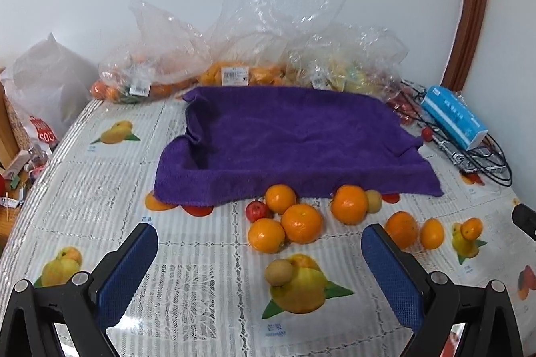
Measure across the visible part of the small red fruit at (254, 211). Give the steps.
True size ≈ 2.5 cm
Endpoints: (245, 214), (269, 207)
Size in pixels = √((269 − 245)² + (214 − 207)²) = 25 px
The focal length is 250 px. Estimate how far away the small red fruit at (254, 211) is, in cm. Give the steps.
Distance from the camera = focal length × true size ÷ size in pixels = 250 × 2.5 ÷ 25 = 25.0 cm
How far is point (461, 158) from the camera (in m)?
0.343
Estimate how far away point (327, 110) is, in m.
0.429
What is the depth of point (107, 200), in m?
0.250
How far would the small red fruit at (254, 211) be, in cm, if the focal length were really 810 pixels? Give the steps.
Distance from the camera = focal length × true size ÷ size in pixels = 810 × 2.5 ÷ 25 = 81.0 cm
